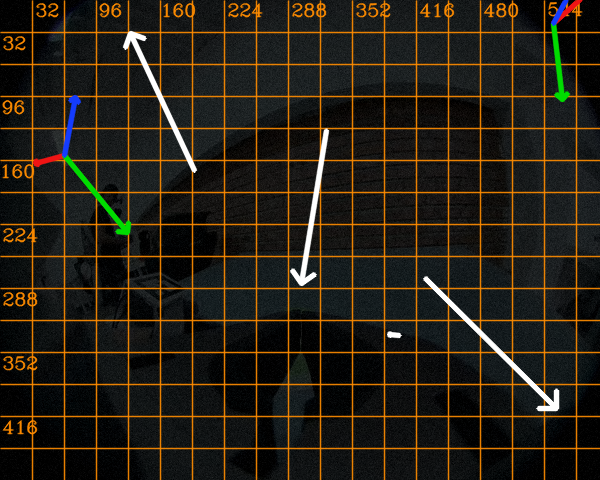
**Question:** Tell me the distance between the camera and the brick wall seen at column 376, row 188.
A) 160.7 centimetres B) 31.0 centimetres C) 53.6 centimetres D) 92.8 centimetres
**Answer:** C

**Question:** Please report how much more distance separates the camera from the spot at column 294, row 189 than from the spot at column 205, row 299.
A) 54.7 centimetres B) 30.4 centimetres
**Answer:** B

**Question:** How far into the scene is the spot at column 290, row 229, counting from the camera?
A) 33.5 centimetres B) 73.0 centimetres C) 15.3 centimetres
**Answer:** B

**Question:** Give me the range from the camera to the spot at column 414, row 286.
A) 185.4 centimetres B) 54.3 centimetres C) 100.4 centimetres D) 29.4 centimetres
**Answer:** D

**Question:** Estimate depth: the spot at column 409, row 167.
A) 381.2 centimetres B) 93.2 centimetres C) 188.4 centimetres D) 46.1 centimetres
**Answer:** D

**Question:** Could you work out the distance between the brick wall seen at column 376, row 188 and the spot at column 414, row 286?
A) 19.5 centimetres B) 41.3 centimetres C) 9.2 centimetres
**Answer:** B

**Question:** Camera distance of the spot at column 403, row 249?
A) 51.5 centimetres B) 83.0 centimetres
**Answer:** A

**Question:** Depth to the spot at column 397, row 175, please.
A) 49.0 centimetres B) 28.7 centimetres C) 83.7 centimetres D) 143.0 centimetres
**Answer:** A

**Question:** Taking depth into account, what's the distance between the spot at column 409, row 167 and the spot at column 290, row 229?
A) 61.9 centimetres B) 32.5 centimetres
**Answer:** A

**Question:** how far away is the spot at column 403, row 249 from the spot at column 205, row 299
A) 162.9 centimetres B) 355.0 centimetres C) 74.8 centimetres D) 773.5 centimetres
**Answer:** C

